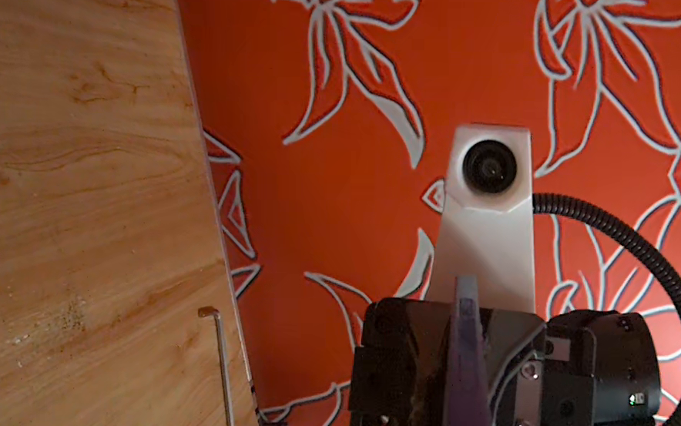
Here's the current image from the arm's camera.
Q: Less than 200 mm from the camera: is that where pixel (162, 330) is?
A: no
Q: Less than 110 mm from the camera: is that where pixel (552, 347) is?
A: no
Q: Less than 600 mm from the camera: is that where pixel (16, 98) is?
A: yes
